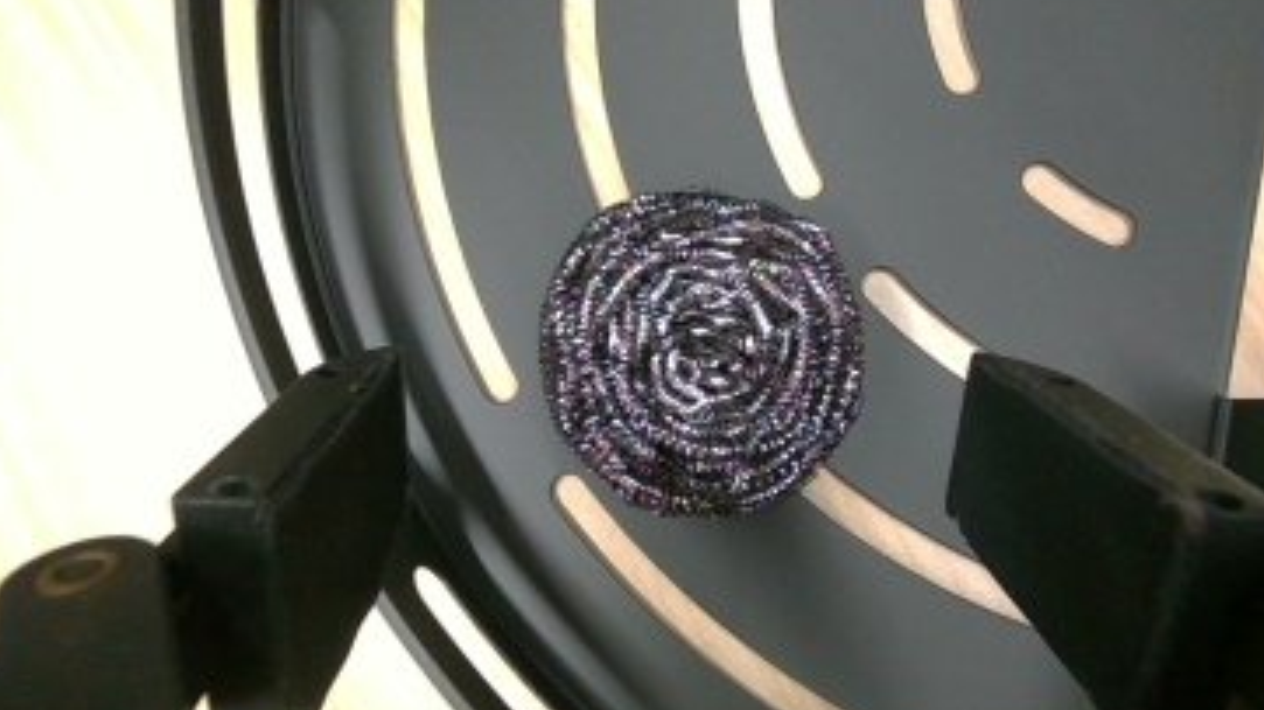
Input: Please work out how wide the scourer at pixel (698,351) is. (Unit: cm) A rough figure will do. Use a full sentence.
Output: For the scourer at pixel (698,351), the width is 6 cm.
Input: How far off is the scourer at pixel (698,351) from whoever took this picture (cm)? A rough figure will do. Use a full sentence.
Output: The scourer at pixel (698,351) appears at a camera distance of 13 cm.
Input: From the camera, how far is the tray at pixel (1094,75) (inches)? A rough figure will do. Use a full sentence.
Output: Looking through the camera, the tray at pixel (1094,75) is about 6 in away.
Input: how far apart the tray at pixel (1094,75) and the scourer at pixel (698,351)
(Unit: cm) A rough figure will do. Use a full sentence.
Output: Taking depth into account, the tray at pixel (1094,75) and the scourer at pixel (698,351) are 11 cm apart.
